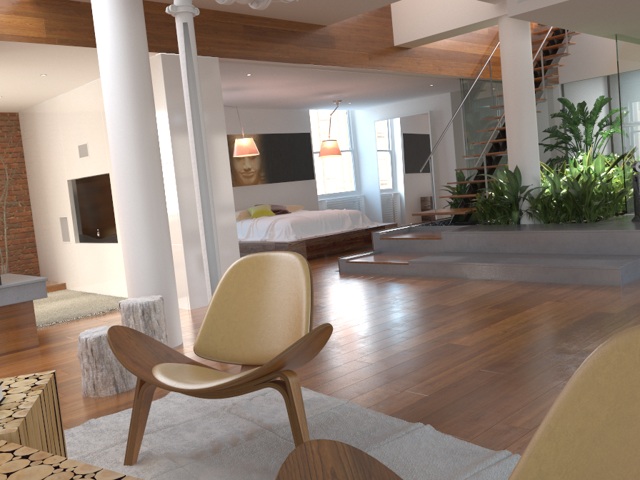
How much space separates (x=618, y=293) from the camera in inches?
182

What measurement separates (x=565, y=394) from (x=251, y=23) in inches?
223

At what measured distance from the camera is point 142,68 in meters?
4.22

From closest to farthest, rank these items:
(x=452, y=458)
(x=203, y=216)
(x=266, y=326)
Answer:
(x=452, y=458)
(x=266, y=326)
(x=203, y=216)

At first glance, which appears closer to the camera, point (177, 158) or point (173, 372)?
point (173, 372)

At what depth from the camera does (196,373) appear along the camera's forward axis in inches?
97.1

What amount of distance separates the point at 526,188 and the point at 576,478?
225 inches

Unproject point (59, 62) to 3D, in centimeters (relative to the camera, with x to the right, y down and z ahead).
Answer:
(-225, -154, 551)

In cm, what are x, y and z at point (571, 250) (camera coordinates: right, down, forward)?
(229, 9, 574)

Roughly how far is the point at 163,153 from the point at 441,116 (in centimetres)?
664

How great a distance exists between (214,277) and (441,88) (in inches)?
291

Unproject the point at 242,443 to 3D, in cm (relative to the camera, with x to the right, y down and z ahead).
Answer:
(-31, 82, 258)

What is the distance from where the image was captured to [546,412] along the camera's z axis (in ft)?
8.54

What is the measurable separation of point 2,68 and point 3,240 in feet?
10.3

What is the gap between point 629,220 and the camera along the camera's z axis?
6067 mm

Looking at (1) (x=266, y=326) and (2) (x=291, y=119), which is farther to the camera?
(2) (x=291, y=119)

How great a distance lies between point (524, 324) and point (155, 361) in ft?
8.09

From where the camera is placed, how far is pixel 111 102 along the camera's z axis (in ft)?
13.7

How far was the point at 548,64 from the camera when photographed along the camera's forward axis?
9.15 meters

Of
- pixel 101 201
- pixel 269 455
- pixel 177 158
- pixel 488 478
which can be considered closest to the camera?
pixel 488 478

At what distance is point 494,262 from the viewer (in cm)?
571

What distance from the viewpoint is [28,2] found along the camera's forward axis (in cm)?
476

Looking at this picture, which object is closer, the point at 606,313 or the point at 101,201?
the point at 606,313
